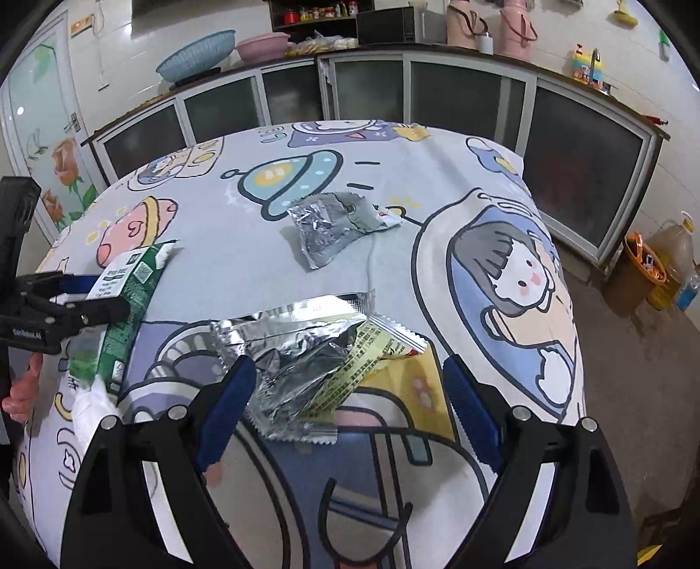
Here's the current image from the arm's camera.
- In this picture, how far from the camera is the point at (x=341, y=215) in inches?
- I'd say 7.4 inches.
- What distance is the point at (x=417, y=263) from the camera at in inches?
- Estimated at 7.6 inches.
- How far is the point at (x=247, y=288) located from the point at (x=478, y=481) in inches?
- Close to 7.7 inches.
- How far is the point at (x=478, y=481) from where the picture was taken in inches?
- 3.7 inches or so.
